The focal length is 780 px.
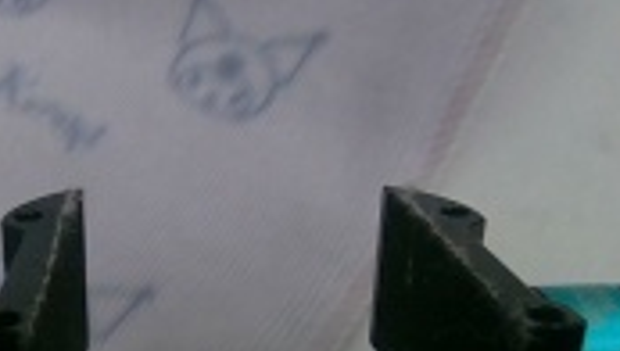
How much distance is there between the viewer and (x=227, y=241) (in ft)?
0.393

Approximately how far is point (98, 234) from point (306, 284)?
0.033m

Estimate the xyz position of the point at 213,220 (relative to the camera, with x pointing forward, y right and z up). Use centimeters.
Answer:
(12.2, -1.5, -0.7)

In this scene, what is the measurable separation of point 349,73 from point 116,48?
0.144 feet

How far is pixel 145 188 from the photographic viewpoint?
125 mm

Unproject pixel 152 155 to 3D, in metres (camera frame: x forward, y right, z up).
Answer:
(0.129, -0.027, 0.003)

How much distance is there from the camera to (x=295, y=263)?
4.63 inches

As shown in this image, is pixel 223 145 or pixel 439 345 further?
pixel 223 145

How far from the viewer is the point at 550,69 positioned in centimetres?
16.0

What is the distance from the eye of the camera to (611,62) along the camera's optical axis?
162 millimetres

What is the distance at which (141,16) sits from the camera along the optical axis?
15.1 cm

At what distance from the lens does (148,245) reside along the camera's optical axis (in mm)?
118

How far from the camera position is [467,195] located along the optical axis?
13.5 cm

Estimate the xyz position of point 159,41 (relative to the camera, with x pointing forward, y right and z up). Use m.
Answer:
(0.147, -0.029, 0.025)

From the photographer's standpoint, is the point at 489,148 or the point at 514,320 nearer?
the point at 514,320

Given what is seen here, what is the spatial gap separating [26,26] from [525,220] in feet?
0.328

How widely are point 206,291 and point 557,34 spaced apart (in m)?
0.092

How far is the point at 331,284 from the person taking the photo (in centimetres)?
11.5

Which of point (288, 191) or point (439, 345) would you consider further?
point (288, 191)

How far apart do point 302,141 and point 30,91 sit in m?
0.052

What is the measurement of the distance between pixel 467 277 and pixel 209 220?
0.171 ft
